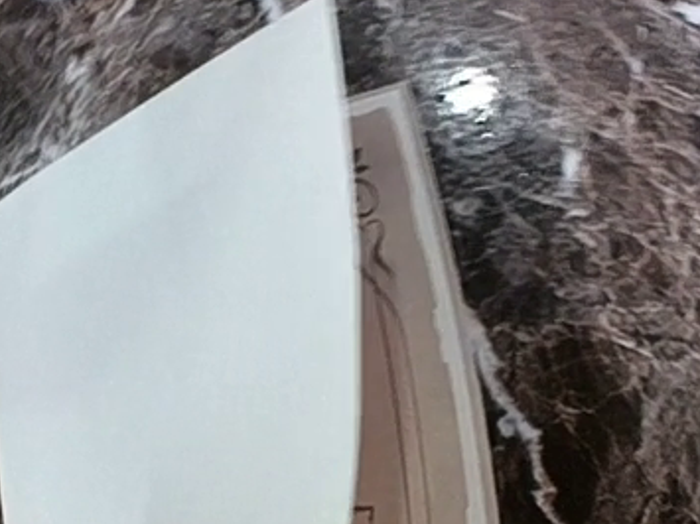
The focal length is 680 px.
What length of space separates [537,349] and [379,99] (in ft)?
0.22

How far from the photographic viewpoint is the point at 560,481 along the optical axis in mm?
136

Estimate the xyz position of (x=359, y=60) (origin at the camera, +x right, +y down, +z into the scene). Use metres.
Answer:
(0.003, -0.050, 0.163)

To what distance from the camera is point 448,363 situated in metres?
0.15

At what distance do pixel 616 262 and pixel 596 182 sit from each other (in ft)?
0.06

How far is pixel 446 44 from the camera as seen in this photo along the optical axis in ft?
0.52

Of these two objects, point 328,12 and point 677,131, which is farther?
point 677,131

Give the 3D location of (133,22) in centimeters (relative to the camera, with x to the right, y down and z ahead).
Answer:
(-6.0, -7.0, 17.9)

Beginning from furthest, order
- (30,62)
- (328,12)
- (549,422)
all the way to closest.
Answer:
1. (30,62)
2. (549,422)
3. (328,12)

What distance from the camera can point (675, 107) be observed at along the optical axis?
0.476 ft

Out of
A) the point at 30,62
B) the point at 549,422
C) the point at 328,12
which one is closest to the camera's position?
the point at 328,12

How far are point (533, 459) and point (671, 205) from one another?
0.06 meters

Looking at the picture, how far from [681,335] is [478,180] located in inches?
2.25

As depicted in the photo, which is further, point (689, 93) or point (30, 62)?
point (30, 62)

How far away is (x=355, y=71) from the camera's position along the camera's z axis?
0.16 meters

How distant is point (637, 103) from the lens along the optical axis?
0.483 feet

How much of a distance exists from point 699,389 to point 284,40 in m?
0.11

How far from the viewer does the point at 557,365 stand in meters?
0.14

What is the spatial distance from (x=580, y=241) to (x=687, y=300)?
2.8cm

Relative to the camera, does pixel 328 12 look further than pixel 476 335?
No

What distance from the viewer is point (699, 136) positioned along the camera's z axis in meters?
0.14

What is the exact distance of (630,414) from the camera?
0.447 feet

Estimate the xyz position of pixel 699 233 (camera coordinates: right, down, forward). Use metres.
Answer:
(0.079, -0.008, 0.140)
